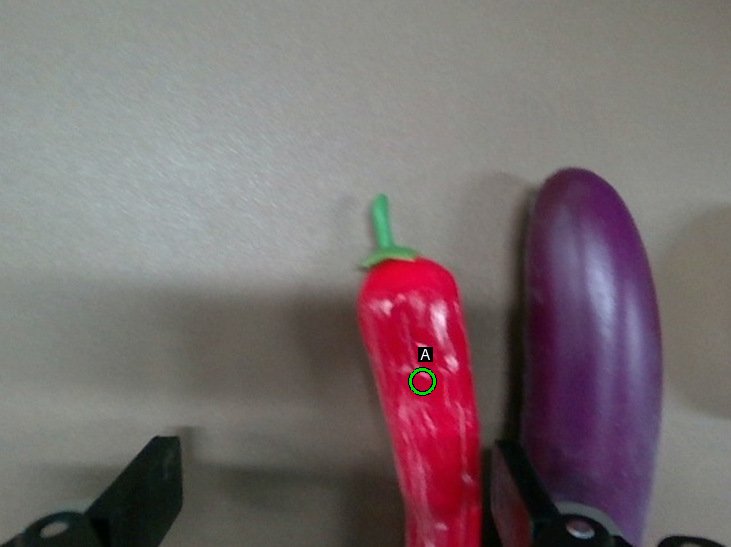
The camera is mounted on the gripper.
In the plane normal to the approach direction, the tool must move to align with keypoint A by 24 millimetres right and 28 millimetres up.
